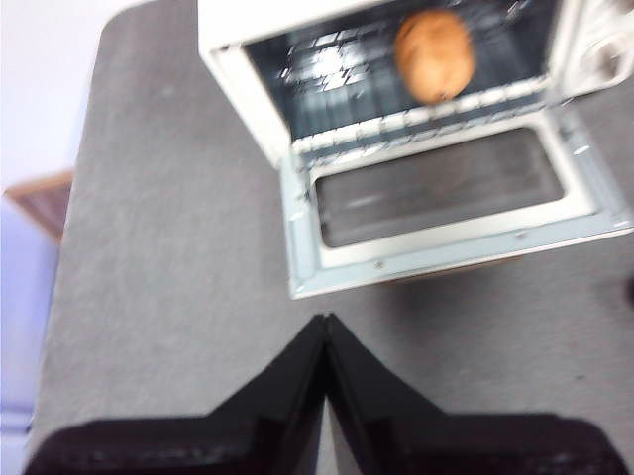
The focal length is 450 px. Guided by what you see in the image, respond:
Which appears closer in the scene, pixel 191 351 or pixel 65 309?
pixel 191 351

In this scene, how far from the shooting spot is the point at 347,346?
4.21 inches

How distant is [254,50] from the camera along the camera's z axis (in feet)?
1.26

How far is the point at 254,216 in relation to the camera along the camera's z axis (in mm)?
513

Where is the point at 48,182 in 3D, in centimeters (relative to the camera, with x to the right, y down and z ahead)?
(-71.3, -14.4, 116.7)

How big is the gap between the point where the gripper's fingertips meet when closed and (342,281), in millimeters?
277

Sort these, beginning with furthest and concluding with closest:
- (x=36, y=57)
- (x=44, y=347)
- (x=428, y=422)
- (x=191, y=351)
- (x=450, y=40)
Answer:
(x=36, y=57)
(x=44, y=347)
(x=191, y=351)
(x=450, y=40)
(x=428, y=422)

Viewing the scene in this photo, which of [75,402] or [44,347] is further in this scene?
[44,347]

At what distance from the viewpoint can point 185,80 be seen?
0.64 m

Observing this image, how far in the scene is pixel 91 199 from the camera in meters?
0.58

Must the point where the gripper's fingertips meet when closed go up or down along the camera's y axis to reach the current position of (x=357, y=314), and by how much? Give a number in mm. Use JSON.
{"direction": "down", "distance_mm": 44}

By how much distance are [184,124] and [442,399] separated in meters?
0.46

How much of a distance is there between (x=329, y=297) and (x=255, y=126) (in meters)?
0.18

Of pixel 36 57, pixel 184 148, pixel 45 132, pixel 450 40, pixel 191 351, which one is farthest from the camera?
pixel 45 132

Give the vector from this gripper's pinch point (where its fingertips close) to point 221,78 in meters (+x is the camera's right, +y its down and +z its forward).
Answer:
(-0.086, -0.162, 0.249)

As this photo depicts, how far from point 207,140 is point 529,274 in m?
0.41

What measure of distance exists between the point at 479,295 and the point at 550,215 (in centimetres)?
9.2

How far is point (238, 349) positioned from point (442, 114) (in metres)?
0.32

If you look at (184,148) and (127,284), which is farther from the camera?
(184,148)

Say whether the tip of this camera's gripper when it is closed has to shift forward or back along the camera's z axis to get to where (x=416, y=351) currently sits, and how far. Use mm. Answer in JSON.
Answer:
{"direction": "forward", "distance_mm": 284}

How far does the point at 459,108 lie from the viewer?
1.489ft

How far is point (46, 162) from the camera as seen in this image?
3.619ft

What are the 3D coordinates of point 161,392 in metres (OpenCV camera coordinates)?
(-0.162, 0.154, 0.451)

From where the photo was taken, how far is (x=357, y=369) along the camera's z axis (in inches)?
3.73

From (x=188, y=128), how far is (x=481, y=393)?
1.543 feet

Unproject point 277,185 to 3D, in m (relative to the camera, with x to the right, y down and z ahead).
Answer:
(-0.054, -0.061, 0.522)

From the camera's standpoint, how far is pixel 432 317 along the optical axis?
0.42m
